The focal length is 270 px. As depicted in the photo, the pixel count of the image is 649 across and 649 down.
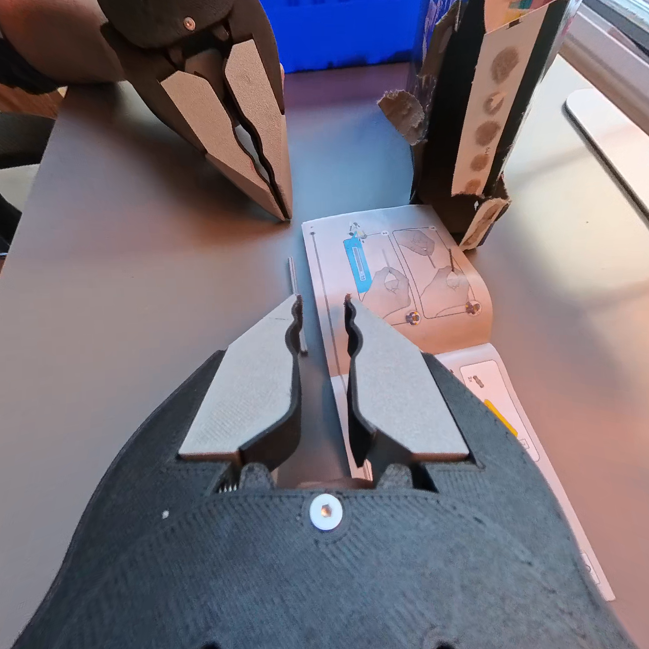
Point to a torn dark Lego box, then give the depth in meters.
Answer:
[468, 121], 0.129 meters

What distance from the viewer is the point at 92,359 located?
0.555 feet

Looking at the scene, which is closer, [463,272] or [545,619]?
[545,619]

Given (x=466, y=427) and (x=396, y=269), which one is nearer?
(x=466, y=427)

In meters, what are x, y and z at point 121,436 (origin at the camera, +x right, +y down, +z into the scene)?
(-0.112, 0.062, 0.151)

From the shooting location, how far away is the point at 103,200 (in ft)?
0.734

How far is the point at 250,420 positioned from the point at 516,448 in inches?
2.57

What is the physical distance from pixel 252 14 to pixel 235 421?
229 millimetres

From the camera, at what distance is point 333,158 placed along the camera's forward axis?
0.795 feet

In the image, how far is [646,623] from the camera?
0.118m

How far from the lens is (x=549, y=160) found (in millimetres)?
238

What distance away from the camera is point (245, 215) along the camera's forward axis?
0.216 meters

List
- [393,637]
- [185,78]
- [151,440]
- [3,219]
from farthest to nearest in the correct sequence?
1. [3,219]
2. [185,78]
3. [151,440]
4. [393,637]

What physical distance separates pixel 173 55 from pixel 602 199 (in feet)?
1.053

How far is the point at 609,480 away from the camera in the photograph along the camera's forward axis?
0.140 metres

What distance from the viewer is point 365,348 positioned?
97 millimetres

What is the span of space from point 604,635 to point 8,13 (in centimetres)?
47.1

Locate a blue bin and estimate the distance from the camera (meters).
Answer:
[344,33], 0.271 meters

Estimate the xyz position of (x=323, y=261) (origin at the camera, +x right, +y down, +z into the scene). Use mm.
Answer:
(0, -42, 183)
